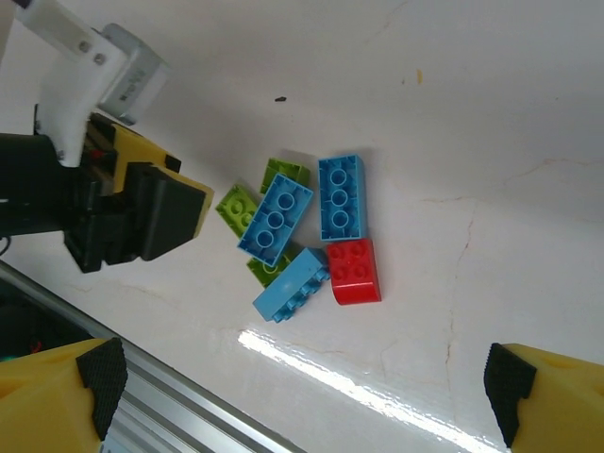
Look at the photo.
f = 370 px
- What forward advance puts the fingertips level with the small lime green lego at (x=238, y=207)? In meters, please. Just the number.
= 0.235
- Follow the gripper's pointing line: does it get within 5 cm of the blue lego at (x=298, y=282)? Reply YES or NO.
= NO.
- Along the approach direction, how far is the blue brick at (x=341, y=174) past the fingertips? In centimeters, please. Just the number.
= 20.4
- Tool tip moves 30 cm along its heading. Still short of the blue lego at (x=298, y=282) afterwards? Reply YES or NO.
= NO.
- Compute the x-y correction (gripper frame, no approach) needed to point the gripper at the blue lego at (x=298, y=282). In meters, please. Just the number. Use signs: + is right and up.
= -0.004, -0.089
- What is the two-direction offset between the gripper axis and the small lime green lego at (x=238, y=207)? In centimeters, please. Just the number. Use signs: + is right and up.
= -5.9, -6.2
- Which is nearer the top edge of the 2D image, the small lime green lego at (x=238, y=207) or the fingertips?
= The small lime green lego at (x=238, y=207).
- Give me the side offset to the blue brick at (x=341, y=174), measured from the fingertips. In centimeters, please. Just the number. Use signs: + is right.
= 2.8
